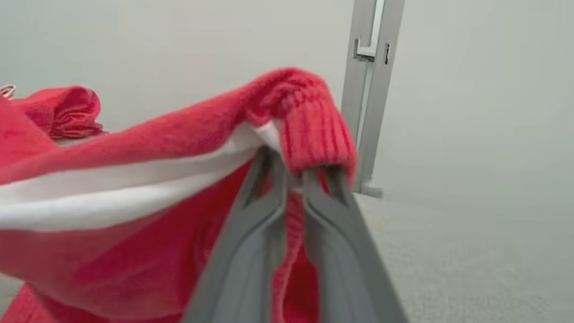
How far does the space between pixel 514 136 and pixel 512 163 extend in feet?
0.15

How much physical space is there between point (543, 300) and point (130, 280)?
35.5 cm

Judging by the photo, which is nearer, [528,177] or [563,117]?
[563,117]

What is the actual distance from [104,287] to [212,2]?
70.7 centimetres

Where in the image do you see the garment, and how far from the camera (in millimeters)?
[79,180], 124 millimeters

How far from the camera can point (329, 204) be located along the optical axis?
8.0 centimetres

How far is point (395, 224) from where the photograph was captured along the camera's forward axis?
44.6cm

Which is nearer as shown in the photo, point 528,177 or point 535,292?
point 535,292

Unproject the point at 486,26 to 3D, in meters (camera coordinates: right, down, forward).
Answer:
(0.310, -0.208, 0.625)

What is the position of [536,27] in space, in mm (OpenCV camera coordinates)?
(375, -200, 603)

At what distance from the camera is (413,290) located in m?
0.35

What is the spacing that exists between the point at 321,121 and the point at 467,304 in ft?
1.04

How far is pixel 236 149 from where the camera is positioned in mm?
105

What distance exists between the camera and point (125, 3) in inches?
32.25

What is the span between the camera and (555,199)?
692 mm

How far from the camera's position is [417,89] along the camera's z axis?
27.50 inches

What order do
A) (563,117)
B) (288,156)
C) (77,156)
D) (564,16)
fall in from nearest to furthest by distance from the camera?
(288,156) < (77,156) < (564,16) < (563,117)

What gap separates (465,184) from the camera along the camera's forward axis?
0.73 metres
